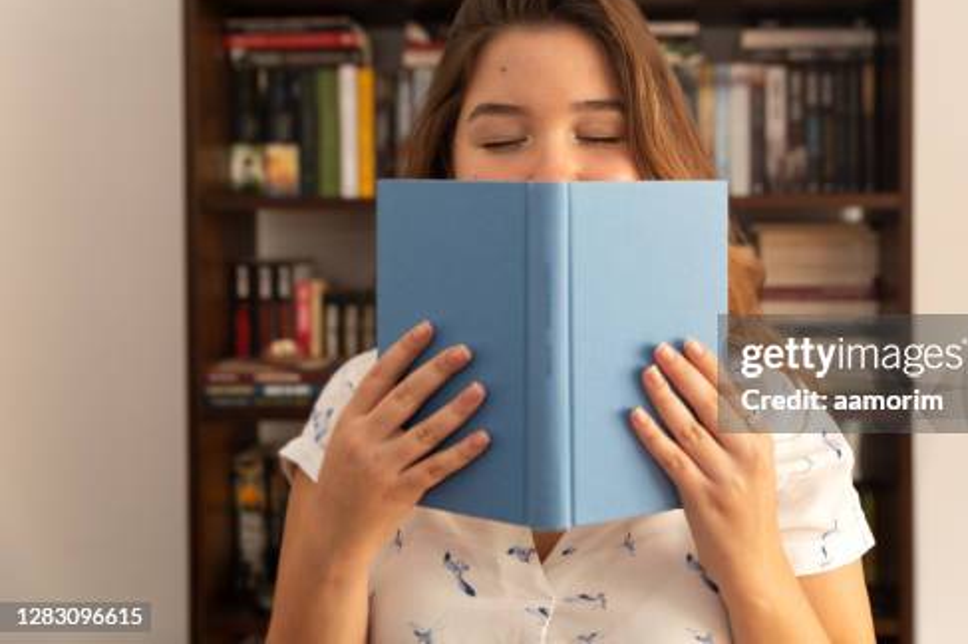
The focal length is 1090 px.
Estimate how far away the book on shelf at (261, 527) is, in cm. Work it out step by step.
Opposite edges: (283, 421), (249, 606)
Physical span ≈ 32.7 cm
Span in pixels = √((283 − 249)² + (606 − 421)²) = 188 px
Depth = focal length × physical span / span in pixels = 1090 × 32.7 / 188 = 189.6 cm
